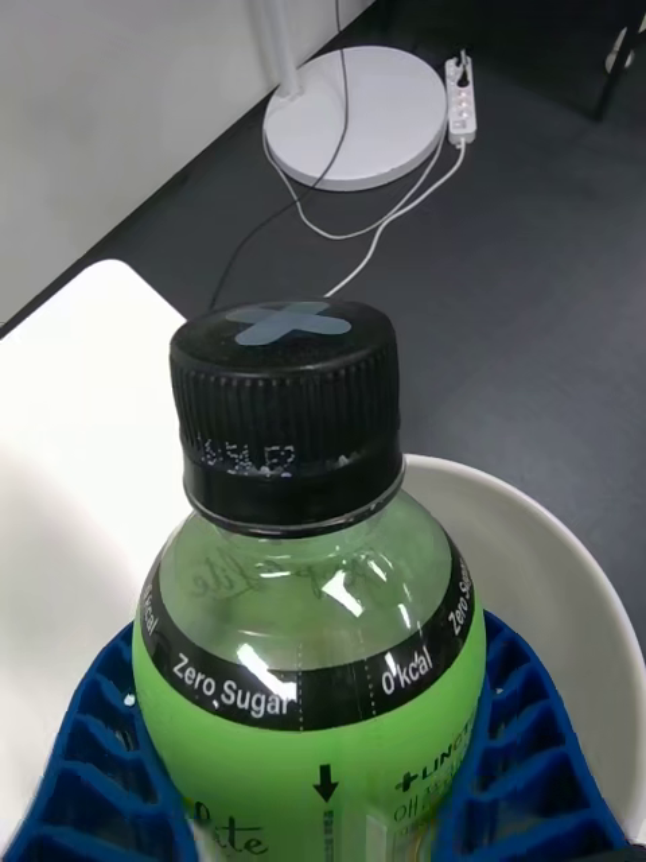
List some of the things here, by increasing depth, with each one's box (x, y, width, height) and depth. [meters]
white bin: [405, 455, 241, 383]; 0.293 m
white floor lamp: [264, 0, 183, 191]; 1.629 m
white power strip: [445, 51, 31, 96]; 1.657 m

